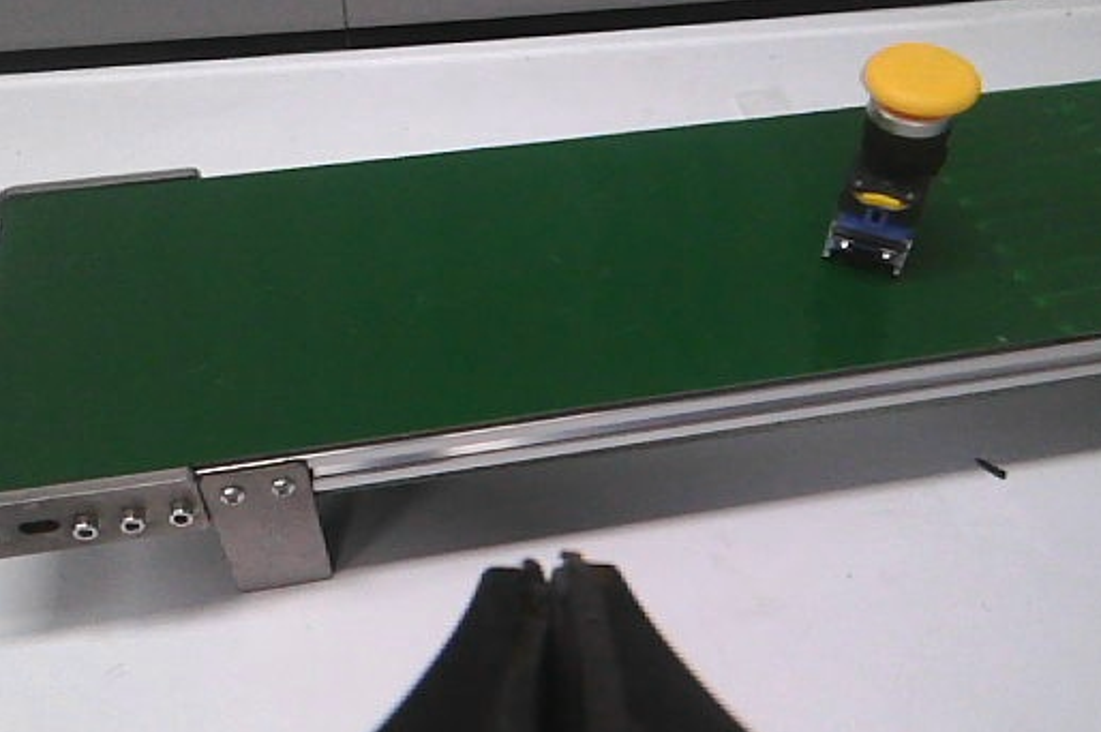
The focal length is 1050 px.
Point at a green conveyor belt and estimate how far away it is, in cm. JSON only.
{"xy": [324, 307], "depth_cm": 37.9}
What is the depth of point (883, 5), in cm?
66.5
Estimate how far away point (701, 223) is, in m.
0.413
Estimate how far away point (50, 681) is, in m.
0.357
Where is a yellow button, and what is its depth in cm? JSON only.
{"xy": [915, 78], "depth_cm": 34.7}
